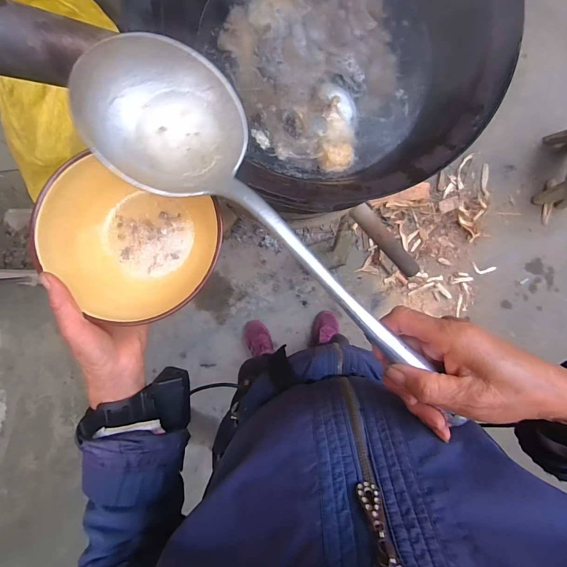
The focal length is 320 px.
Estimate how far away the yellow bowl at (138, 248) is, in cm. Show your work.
Opposite edges: (32, 213), (207, 277)
True span ≈ 19.9 cm
Span in the image = √((207 − 32)² + (277 − 213)²) = 186 px
Depth = focal length × true span / span in the image = 320 × 19.9 / 186 = 34.2 cm
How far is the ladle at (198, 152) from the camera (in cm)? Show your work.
Opposite edges: (74, 123), (434, 367)
True span ≈ 32.0 cm
Span in the image = √((434 − 74)² + (367 − 123)²) = 435 px
Depth = focal length × true span / span in the image = 320 × 32.0 / 435 = 23.5 cm
